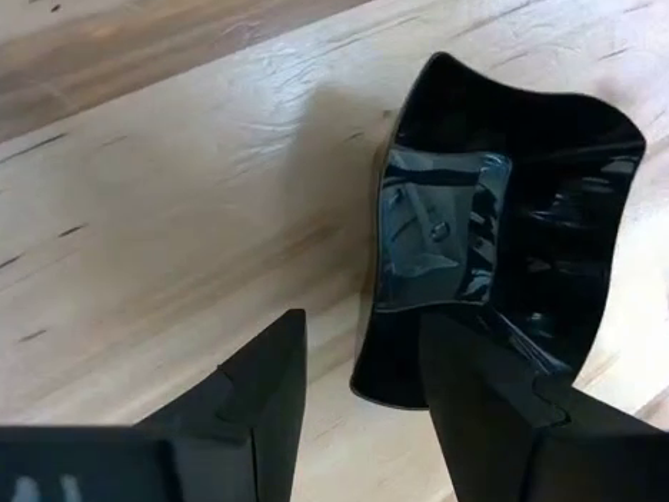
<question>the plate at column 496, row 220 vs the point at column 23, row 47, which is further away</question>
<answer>The plate at column 496, row 220.</answer>
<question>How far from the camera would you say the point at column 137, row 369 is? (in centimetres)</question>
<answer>12.8 centimetres.</answer>
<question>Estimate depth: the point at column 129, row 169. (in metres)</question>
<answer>0.115 metres.</answer>
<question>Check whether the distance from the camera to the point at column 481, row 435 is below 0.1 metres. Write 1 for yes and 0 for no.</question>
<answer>1</answer>
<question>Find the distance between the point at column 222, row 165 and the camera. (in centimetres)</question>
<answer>12.5 centimetres.</answer>
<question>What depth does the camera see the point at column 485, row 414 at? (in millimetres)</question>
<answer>73 millimetres.</answer>
